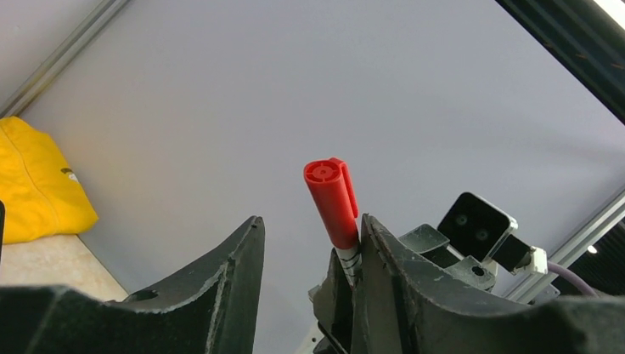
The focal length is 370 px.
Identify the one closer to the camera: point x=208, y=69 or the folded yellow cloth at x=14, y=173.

the folded yellow cloth at x=14, y=173

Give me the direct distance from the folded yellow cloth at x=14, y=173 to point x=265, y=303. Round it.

~21 inches

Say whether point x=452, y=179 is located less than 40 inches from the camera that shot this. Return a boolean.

true

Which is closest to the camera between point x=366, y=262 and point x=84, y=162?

point x=366, y=262

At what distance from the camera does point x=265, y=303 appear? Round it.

~30 inches

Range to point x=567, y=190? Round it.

~29 inches

